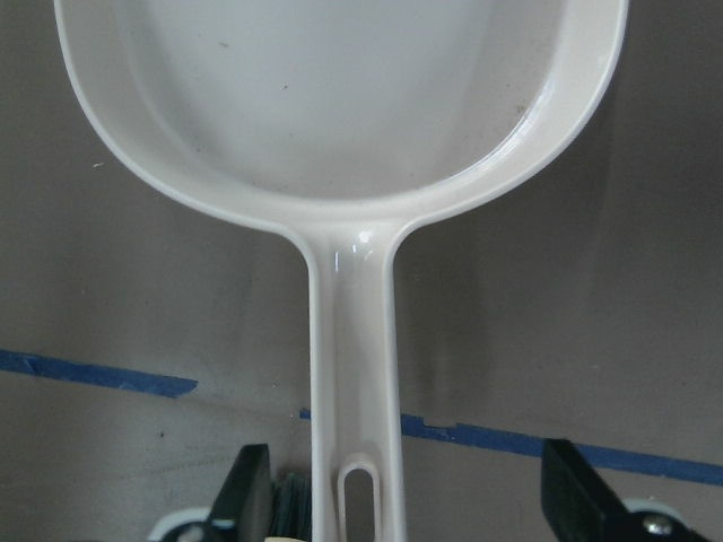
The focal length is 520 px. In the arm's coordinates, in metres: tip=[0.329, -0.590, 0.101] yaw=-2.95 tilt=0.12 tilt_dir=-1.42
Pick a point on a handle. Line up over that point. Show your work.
Handle: at (355, 390)
Where the gripper would land: (398, 439)
Offset right in the picture: about -0.015 m
Offset up in the picture: about 0.016 m
Picture right, in the arm's axes = (cos(yaw), sin(yaw)) = (cos(-2.95), sin(-2.95)) = (-0.982, -0.190)
Picture up, in the arm's axes = (-sin(yaw), cos(yaw)) = (0.190, -0.982)
Move = offset right * picture right + offset up * picture up = -0.015 * (-0.982, -0.190) + 0.016 * (0.190, -0.982) = (0.018, -0.013) m
Goal = tip + move = (0.329, -0.590) + (0.018, -0.013) = (0.347, -0.603) m
Distance to move = sqrt(0.018^2 + (-0.013)^2) = 0.022 m
Lined up before moving (within 0.02 m)? 0.022 >= 0.02, so no
